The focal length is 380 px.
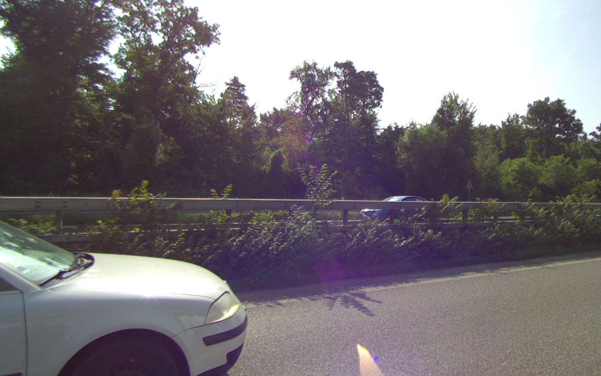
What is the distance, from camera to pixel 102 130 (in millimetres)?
31348

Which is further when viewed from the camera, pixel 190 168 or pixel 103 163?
pixel 190 168

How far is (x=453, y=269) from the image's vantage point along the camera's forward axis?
7534mm

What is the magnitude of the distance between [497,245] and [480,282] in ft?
11.1

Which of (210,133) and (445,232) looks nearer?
(445,232)

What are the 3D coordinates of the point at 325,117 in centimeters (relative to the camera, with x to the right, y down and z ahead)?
(337, -892, 4986)

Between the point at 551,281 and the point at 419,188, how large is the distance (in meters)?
37.7

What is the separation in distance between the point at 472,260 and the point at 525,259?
1.38m

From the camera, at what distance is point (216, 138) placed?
3597cm

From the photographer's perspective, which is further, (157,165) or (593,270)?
(157,165)

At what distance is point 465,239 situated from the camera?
29.0ft

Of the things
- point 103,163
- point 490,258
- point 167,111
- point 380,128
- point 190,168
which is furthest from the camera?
point 380,128

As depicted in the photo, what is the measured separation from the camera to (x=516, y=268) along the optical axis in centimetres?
750

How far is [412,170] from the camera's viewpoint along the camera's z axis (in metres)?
40.5

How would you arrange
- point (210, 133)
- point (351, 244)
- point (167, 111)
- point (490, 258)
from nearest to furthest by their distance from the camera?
point (351, 244)
point (490, 258)
point (210, 133)
point (167, 111)

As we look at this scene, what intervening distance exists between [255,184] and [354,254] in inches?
1109

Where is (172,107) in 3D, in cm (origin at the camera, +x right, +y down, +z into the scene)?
(-1390, -845, 4239)

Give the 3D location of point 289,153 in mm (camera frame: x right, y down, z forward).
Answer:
(-1177, -3611, 41164)

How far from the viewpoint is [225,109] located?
126 ft

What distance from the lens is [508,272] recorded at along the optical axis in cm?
720

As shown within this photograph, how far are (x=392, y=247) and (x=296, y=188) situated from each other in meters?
29.5

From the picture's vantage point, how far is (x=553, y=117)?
219ft

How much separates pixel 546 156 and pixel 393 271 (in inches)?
2919
